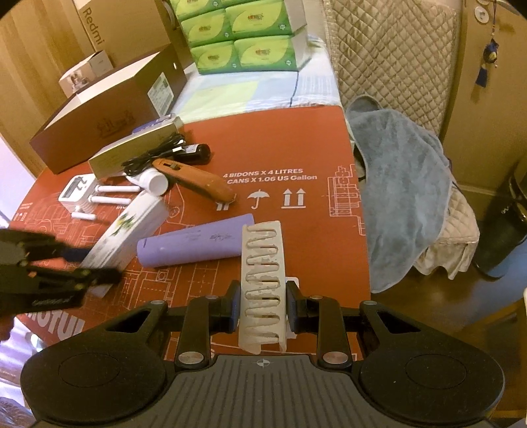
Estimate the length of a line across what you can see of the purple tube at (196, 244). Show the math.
True size ~ 3.3 cm
Edges: (192, 226), (200, 261)
Size in pixels = sqrt((200 - 192)**2 + (261 - 226)**2) = 36 px
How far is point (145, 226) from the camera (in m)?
0.240
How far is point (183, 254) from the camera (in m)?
0.207
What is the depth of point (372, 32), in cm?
45.9
